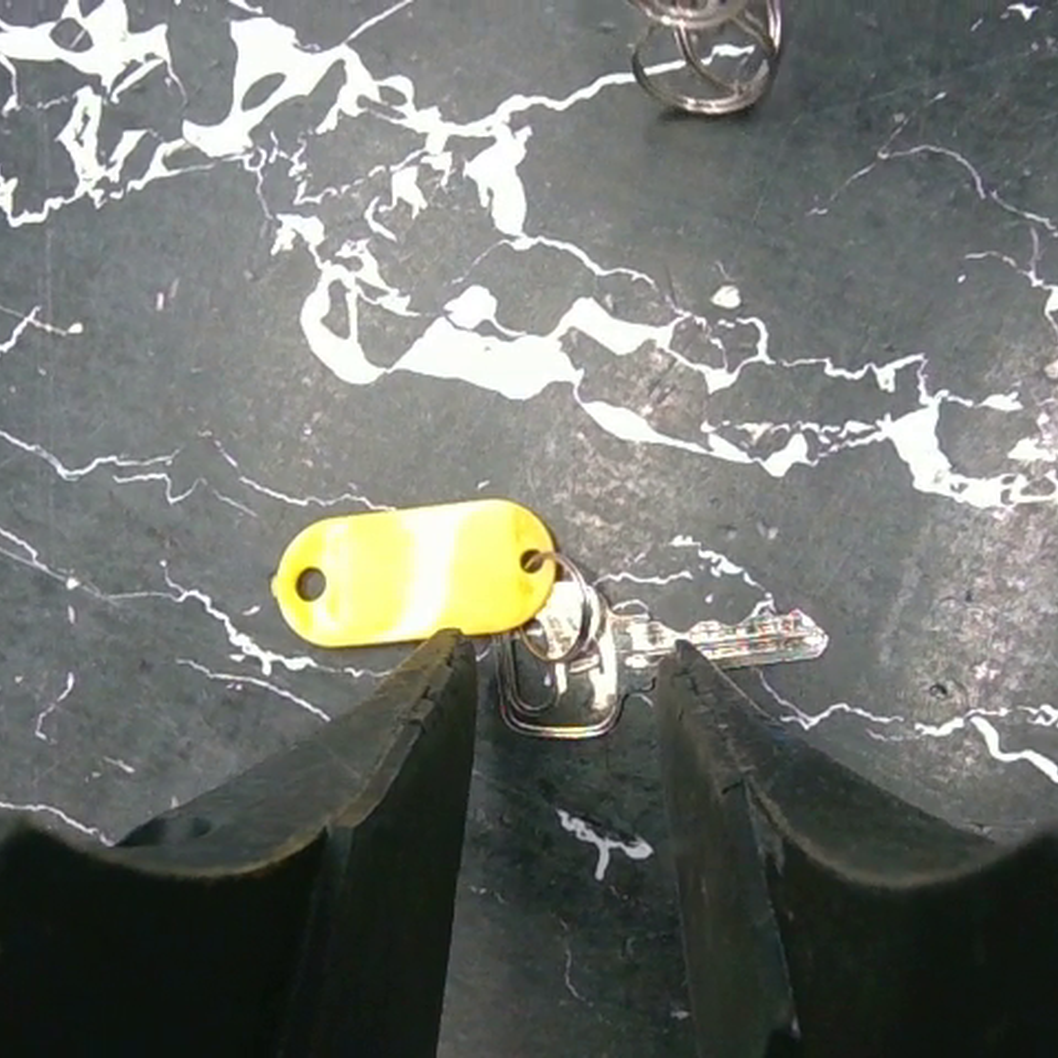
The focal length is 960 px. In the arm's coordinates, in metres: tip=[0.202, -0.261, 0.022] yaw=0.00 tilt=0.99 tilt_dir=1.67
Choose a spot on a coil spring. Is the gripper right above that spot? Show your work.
Coil spring: at (735, 89)
Spot straight below the gripper: (570, 650)
Offset right in the image ≈ 0.028 m
Offset up in the image ≈ 0.094 m
Image right, in the arm's axes = (cos(yaw), sin(yaw)) = (cos(0.00), sin(0.00)) = (1.000, 0.000)
Image up, in the arm's axes = (-sin(yaw), cos(yaw)) = (0.000, 1.000)
Move = offset right × image right + offset up × image up = 0.028 × (1.000, 0.000) + 0.094 × (0.000, 1.000) = (0.028, 0.094) m
Goal = tip + move = (0.202, -0.261) + (0.028, 0.094) = (0.230, -0.167) m
Distance to move = √(0.028² + 0.094²) = 0.098 m
Lined up (within 0.02 m)? 0.098 ≥ 0.02, so no
